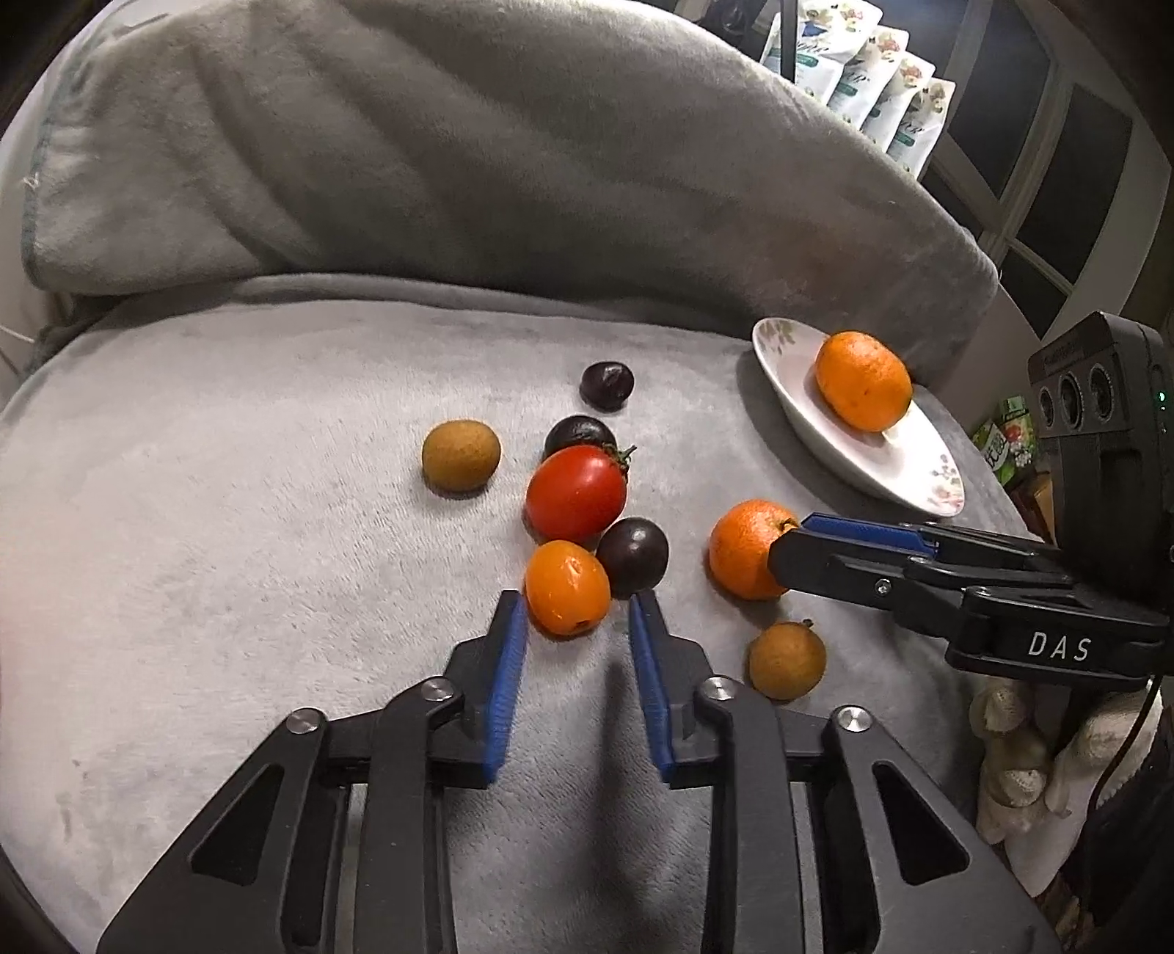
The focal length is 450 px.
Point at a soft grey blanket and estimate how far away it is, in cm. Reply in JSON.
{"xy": [226, 544], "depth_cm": 11.2}
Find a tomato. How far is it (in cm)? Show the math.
Pixel: (577, 492)
Edges: (528, 488), (626, 497)
Apparent span = √((626 - 528)² + (497 - 488)²) = 98 px
True span ≈ 3.2 cm
Depth = focal length · true span / apparent span = 450 · 3.2 / 98 = 14.7 cm
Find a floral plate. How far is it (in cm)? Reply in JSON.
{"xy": [907, 465], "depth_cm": 25.6}
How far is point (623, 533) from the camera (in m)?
0.140
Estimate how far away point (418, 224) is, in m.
0.196
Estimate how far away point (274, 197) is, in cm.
15.7
